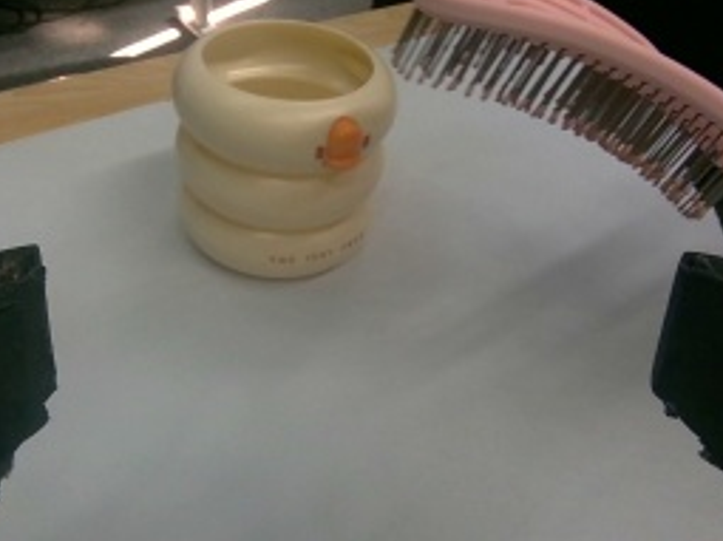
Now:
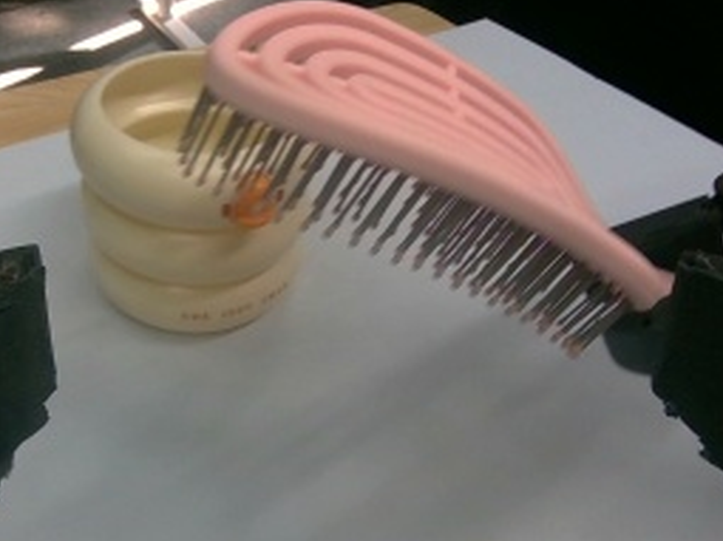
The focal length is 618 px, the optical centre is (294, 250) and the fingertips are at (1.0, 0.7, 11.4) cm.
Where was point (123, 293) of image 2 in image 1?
[214, 240]
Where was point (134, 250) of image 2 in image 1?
[229, 196]
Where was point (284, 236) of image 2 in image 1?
[362, 186]
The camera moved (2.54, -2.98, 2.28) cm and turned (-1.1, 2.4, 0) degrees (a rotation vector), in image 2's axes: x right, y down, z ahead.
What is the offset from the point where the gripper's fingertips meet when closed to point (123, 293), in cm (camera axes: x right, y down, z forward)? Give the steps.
Match in image 1: (214, 240)
Lens distortion: small
Corrected for the turn = (214, 240) rotated by (1.1, -2.4, 0) degrees = (187, 228)
Shift in y = 228 - 293 = -65 px
Pixels from centre = 228 - 250 = -22 px
Depth = (focal length · move down - pixels from centre · move ahead) / shift = (618 · (-2.98) - (-22) · 2.28) / (-65) = (-1841.64 - (-50.16)) / (-65) = -1791.48 / (-65) = 27.6 cm
Right of the camera = (x - centre x) · depth / focal length = (123 - 294) · 27.6 / 618 = -7.6 cm
Down from the camera = (y - centre y) · depth / focal length = (293 - 250) · 27.6 / 618 = 1.9 cm
From the fingertips = (right, down, depth) - fingertips = (-7.6, 1.9, 27.6) - (1.0, 0.7, 11.4) = (-8.6, 1.2, 16.2) cm
Between the fingers? no
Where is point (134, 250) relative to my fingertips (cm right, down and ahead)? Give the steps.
Match in image 1: (229, 196)
Lens distortion: small
Corrected for the turn = (229, 196) rotated by (1.1, -2.4, 0) degrees = (203, 184)
Shift in x = 203 - 134 = 69 px
Pixels from centre = 203 - 294 = -91 px
Depth = (focal length · move right - pixels from centre · move ahead) / shift = (618 · 2.54 - (-91) · 2.28) / 69 = (1569.72 - (-207.48)) / 69 = 1777.2 / 69 = 25.8 cm
Right of the camera = (x - centre x) · depth / focal length = (134 - 294) · 25.8 / 618 = -6.7 cm
Down from the camera = (y - centre y) · depth / focal length = (250 - 250) · 25.8 / 618 = 0.0 cm
From the fingertips = (right, down, depth) - fingertips = (-6.7, 0.0, 25.8) - (1.0, 0.7, 11.4) = (-7.7, -0.7, 14.4) cm
Between the fingers? no
